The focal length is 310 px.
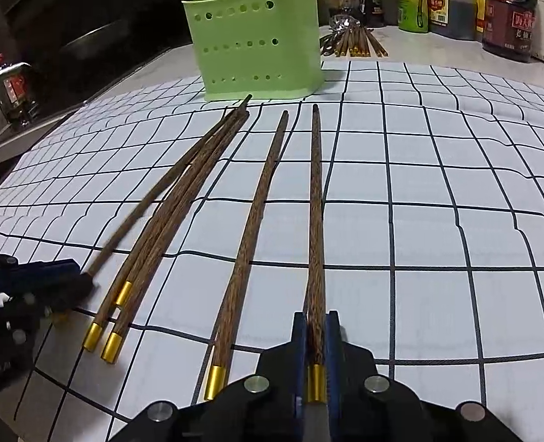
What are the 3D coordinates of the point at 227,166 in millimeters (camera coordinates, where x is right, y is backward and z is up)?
(-34, -235, 41)

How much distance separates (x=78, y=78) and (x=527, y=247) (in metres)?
0.95

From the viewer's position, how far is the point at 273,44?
11.20 inches

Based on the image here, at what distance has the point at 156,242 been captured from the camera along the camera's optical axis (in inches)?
7.30

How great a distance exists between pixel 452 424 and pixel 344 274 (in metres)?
0.10

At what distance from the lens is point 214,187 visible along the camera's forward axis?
218 millimetres

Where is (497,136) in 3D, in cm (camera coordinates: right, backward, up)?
(19.4, -21.5, 8.0)

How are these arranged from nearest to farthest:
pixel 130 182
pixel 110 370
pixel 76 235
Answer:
pixel 110 370 < pixel 76 235 < pixel 130 182

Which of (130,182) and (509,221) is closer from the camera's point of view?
(509,221)

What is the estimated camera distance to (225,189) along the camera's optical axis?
0.21 metres

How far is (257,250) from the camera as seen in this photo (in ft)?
0.55

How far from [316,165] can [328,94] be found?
0.14 metres

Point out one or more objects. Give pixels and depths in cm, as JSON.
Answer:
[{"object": "black grid", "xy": [488, 214], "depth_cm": 15.4}, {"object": "lone chopstick", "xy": [250, 229], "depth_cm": 17.9}, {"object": "green perforated holder", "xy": [257, 39], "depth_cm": 28.6}]

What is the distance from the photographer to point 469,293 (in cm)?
12.2

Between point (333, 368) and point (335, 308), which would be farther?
point (335, 308)

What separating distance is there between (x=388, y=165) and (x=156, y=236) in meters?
0.16

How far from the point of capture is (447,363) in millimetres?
103

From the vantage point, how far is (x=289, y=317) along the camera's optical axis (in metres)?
0.14
